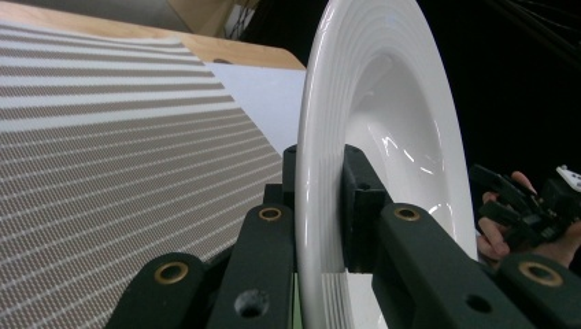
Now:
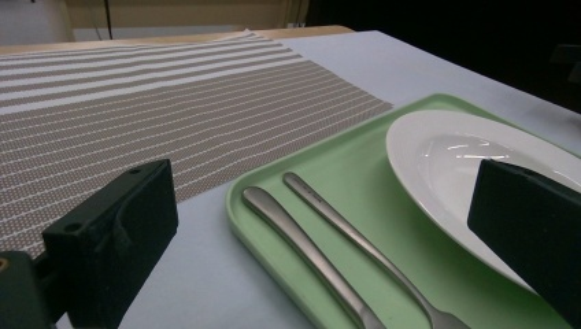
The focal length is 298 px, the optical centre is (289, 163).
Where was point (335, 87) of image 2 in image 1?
[261, 161]
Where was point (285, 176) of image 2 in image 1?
out of view
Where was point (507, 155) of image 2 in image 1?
hidden
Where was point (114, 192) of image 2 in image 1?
on the gripper
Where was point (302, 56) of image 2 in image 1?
[233, 100]
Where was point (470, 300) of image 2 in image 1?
out of view
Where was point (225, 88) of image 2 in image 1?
[111, 149]
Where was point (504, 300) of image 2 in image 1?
out of view
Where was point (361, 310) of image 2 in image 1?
out of view
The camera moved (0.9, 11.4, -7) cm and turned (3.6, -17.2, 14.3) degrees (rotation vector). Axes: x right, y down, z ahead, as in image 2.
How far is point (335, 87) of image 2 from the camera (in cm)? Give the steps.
In image 1: (261, 161)
Lens distortion: small
With the camera's turn undone = (261, 161) rotated by (-3.6, 17.2, -14.3) degrees = (353, 176)
Parallax in y = 176 - 87 = 89 px
Pixels from centre = 176 - 163 = 13 px
Depth = (focal length * move down - pixels from centre * move ahead) / parallax = (298 * 11.4 - 13 * (-7)) / 89 = (3397.2 - (-91)) / 89 = 3488.2 / 89 = 39.2 cm
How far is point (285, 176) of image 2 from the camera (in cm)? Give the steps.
In image 1: out of view, so can't triangulate
Depth: about 22.9 cm
